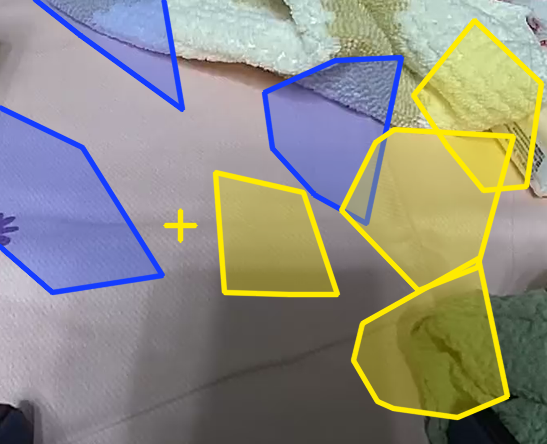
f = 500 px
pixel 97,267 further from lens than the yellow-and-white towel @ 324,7 Nope.
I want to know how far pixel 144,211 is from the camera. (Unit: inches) 5.4
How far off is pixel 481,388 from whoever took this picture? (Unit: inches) 4.0
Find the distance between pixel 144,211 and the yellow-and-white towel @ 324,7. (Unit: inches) 3.5
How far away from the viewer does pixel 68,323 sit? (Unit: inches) 4.5
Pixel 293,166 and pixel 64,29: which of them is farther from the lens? pixel 64,29
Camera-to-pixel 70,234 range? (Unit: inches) 5.1
